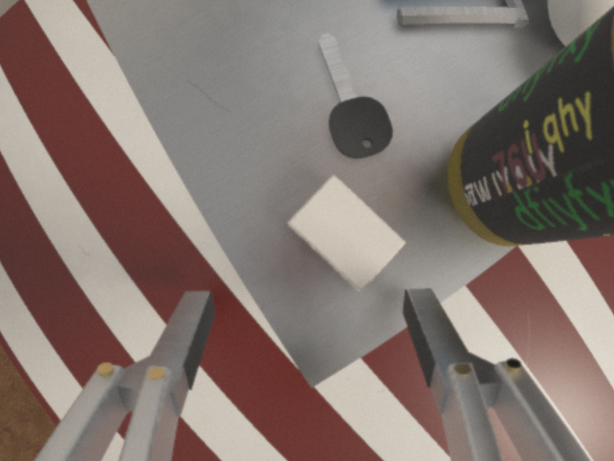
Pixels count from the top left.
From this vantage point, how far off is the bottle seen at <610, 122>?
0.069 m
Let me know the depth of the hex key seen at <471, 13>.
0.167 m
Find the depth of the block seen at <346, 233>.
0.152 m
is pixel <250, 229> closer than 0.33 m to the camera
yep
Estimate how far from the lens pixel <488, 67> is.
0.174 m
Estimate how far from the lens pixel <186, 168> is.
0.167 m
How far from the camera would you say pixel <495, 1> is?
0.177 m
